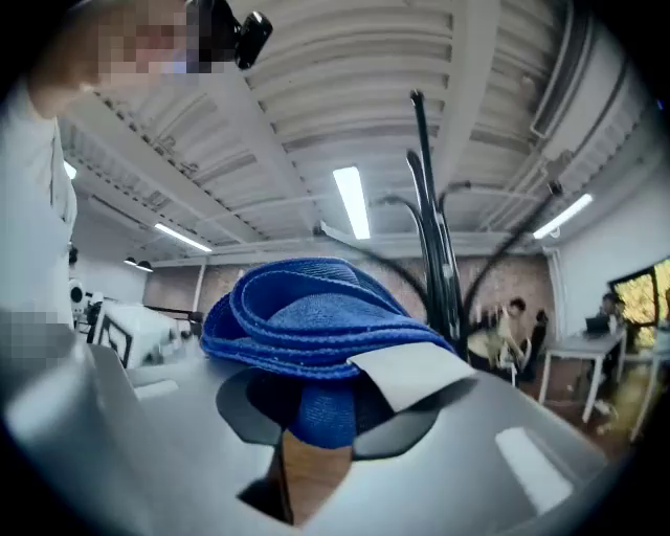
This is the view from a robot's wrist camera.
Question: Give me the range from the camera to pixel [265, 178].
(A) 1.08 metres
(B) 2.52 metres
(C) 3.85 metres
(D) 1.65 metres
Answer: D

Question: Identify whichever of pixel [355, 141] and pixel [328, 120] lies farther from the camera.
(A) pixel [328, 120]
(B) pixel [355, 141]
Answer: B

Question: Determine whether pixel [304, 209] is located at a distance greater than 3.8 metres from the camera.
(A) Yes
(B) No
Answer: B

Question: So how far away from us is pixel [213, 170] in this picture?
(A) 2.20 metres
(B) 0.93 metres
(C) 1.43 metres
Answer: C

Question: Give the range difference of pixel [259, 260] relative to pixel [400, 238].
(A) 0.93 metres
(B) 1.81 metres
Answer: A

